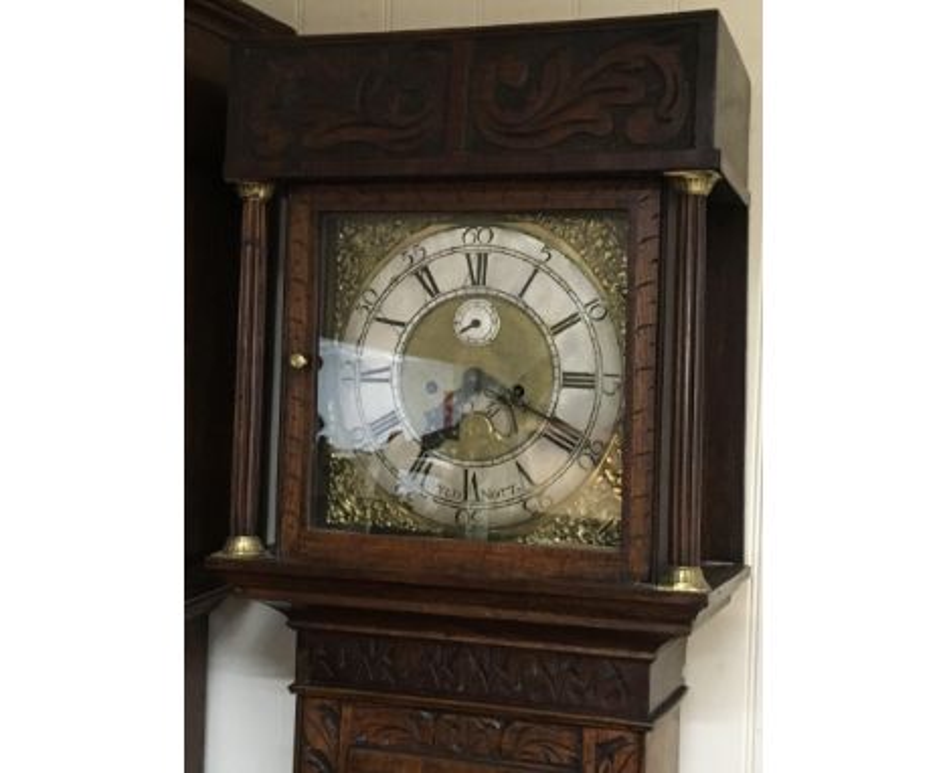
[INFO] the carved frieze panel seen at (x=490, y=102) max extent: 0.47 m
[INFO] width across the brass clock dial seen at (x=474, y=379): 0.29 m
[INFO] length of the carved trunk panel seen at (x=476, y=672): 0.33 m
